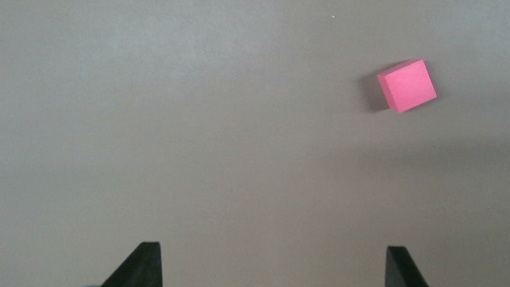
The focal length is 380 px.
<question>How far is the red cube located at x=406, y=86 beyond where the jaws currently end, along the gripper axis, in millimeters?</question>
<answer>391 mm</answer>
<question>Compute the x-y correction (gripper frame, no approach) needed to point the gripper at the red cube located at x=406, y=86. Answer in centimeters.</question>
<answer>right 16.5 cm / up 8.0 cm</answer>
